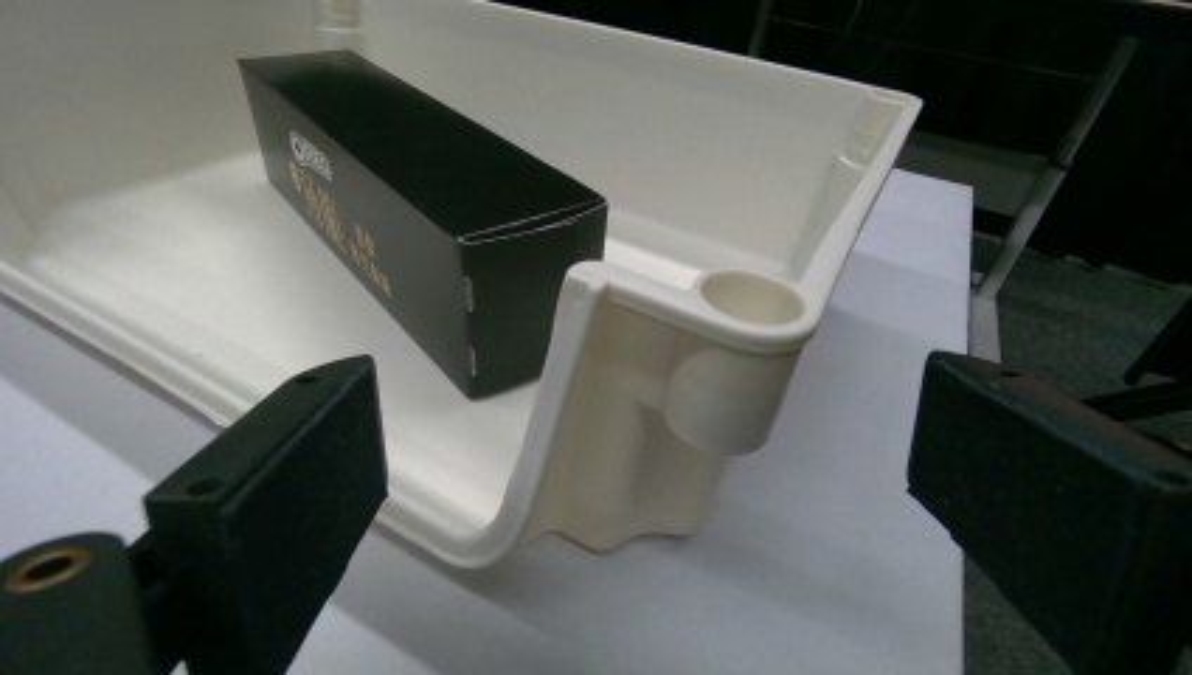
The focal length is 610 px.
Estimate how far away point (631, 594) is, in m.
0.143
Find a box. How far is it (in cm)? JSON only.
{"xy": [423, 195], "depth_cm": 16.8}
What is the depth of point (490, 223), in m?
0.158
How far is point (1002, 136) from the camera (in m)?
1.653
